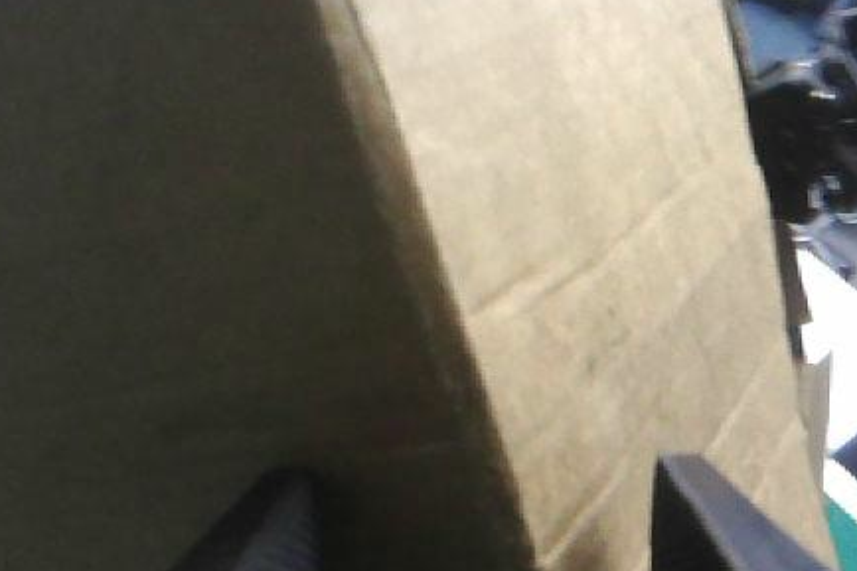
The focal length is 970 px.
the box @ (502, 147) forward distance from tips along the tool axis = 1.9 cm
